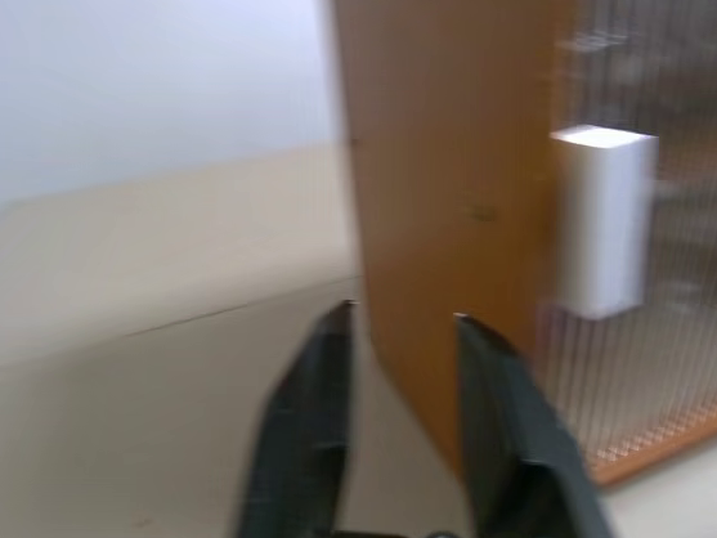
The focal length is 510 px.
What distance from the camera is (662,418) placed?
205mm

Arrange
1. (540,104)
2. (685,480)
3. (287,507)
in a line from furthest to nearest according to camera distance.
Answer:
(685,480), (540,104), (287,507)

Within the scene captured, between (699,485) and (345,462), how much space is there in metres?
0.21

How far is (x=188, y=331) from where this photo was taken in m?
0.34

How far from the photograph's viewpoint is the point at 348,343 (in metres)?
0.09

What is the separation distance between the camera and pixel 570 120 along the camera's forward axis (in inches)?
4.67

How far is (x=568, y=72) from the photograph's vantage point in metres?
0.11

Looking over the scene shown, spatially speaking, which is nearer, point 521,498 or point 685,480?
point 521,498

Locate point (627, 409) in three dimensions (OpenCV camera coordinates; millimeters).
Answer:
(105, 55, 192)

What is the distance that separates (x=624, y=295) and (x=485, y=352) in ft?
0.23

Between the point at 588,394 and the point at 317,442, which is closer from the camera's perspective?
the point at 317,442

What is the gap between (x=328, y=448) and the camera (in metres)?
0.07

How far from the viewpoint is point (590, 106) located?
12.1 centimetres

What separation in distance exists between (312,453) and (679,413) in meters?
0.20

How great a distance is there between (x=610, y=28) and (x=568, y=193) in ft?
0.12

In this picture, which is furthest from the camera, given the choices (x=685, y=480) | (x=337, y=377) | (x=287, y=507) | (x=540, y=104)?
(x=685, y=480)

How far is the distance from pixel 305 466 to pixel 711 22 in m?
0.14

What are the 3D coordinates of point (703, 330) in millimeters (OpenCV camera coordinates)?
(132, 24, 189)

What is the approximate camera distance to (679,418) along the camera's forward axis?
0.691ft

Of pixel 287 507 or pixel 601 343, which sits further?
pixel 601 343

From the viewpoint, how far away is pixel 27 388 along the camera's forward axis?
310 millimetres

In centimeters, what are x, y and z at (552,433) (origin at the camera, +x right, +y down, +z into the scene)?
(2.8, 2.4, 7.3)
